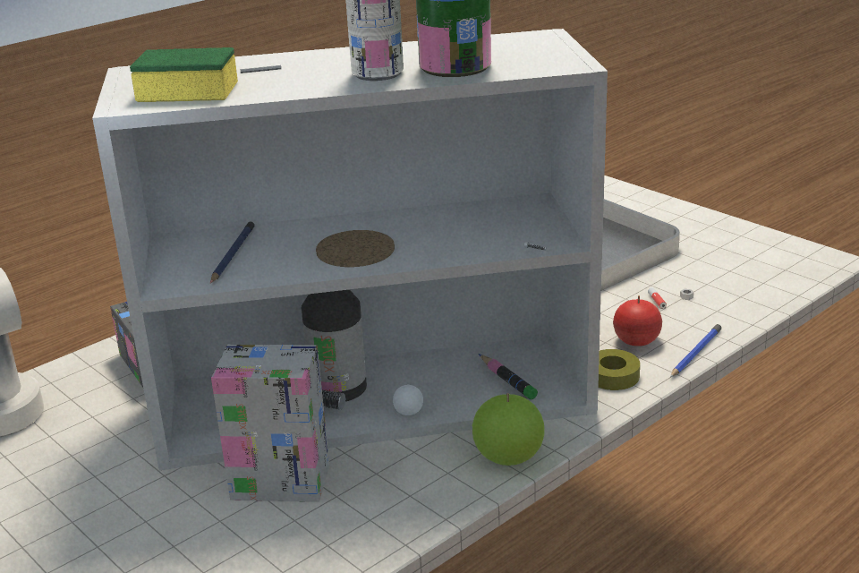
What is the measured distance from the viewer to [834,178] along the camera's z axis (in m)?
3.650

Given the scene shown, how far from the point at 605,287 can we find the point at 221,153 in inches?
23.28

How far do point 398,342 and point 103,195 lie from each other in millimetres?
2618

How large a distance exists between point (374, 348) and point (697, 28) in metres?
4.301

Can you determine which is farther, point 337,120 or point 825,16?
point 825,16

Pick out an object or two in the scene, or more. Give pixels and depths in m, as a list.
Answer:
- pencil (696, 349): 1.417 m
- coaster (355, 248): 1.241 m

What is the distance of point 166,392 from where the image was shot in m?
1.299

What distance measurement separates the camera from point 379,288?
1386 millimetres

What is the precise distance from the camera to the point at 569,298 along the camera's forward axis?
4.371ft

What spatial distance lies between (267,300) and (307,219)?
0.117 m

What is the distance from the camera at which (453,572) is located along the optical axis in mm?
2091

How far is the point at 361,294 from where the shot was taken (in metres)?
1.385

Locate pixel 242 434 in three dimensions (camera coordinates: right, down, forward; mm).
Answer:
(-192, 151, 1161)

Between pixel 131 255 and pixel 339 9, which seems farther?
pixel 339 9

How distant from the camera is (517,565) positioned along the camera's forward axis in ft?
6.891

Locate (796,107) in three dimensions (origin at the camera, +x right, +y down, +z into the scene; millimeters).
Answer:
(1380, -671, 4266)

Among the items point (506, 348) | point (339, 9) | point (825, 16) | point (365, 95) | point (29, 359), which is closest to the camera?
point (365, 95)

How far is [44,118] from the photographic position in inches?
178.84
